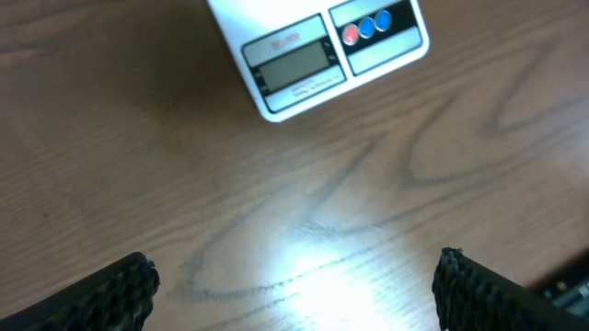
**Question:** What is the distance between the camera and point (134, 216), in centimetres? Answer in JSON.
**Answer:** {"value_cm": 23.5}

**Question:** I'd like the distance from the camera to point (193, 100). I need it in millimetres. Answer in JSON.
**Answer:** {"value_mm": 237}

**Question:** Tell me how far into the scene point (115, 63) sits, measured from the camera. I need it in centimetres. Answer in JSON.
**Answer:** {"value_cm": 22.8}

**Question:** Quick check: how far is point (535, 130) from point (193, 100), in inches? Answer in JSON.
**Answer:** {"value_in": 12.2}

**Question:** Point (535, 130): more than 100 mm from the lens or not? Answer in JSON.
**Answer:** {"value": true}

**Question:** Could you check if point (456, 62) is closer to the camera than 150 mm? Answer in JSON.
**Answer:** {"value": false}

